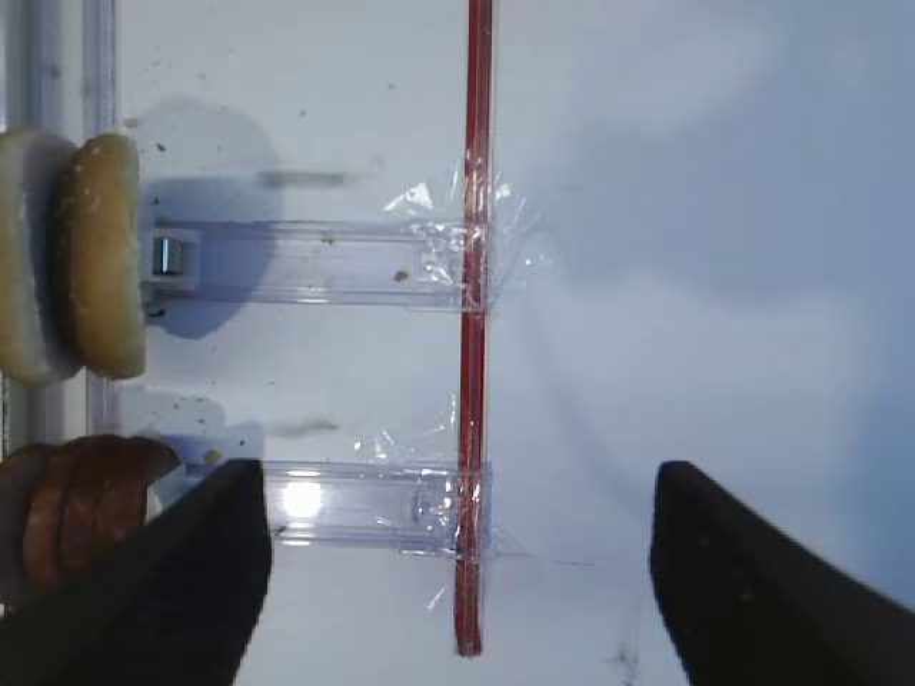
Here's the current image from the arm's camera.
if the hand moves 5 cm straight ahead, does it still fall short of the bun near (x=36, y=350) Yes.
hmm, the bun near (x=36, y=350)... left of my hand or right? left
